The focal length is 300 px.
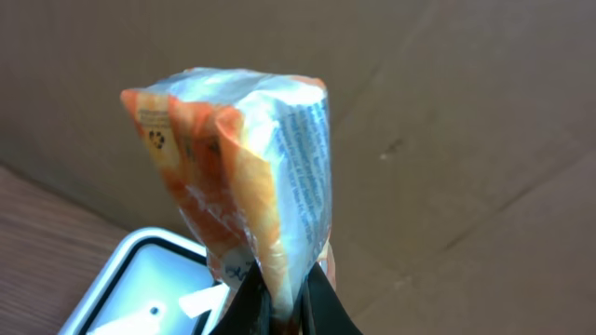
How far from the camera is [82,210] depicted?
309 mm

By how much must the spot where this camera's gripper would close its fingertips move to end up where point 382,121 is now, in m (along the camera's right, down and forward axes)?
(0.059, -0.065, 0.108)

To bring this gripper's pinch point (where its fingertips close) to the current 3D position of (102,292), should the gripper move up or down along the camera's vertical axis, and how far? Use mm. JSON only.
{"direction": "down", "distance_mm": 50}

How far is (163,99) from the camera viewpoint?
70 mm

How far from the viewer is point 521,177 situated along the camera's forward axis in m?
0.206

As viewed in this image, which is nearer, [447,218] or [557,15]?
[557,15]

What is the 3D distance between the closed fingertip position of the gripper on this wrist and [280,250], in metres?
0.028

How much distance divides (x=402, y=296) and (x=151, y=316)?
229mm

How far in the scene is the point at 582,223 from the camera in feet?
0.711

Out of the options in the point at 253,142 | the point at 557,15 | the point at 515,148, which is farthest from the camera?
the point at 515,148

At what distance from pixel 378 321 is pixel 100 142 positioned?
1.102 ft

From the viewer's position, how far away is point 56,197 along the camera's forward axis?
306 mm

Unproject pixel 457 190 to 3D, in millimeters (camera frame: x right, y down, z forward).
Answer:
(119, 18, 221)

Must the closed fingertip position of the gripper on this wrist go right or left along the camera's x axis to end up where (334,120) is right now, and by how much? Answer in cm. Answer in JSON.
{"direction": "right", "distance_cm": 2.7}

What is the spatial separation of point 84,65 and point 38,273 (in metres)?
0.180

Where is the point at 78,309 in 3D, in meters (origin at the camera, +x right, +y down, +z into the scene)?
(-0.139, 0.092, 0.192)

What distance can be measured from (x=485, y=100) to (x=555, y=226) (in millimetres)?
122

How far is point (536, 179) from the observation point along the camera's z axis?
0.671 feet

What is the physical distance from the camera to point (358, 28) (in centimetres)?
17.5

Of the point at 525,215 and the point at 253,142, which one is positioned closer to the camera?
the point at 253,142

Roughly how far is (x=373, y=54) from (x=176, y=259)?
201 mm

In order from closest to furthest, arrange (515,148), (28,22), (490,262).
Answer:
(515,148) < (28,22) < (490,262)

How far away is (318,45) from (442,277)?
23.3 centimetres

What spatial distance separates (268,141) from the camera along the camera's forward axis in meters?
0.062

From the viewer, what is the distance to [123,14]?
7.86 inches

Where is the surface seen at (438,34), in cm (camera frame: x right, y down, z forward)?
(8.0, -7.4, 16.8)

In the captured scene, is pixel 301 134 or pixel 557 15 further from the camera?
pixel 557 15
